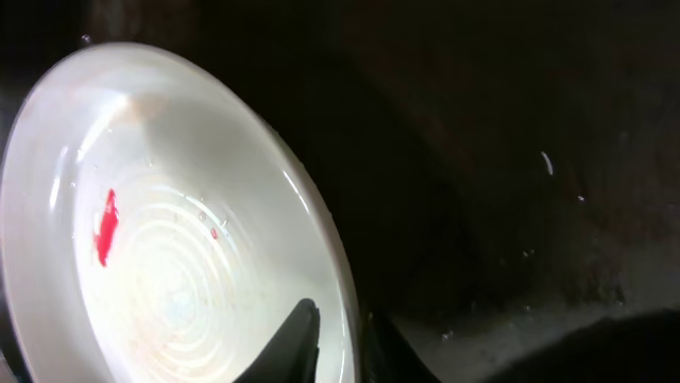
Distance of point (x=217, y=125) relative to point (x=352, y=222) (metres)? I'd say 0.057 metres.
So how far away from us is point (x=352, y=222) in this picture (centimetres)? 10.5 centimetres.
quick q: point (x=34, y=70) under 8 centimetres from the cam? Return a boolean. False
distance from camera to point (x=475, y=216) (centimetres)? It's 9.0 centimetres away.
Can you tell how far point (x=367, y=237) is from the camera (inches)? I'd estimate 4.1 inches.
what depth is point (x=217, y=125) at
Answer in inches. I'd estimate 4.6 inches.
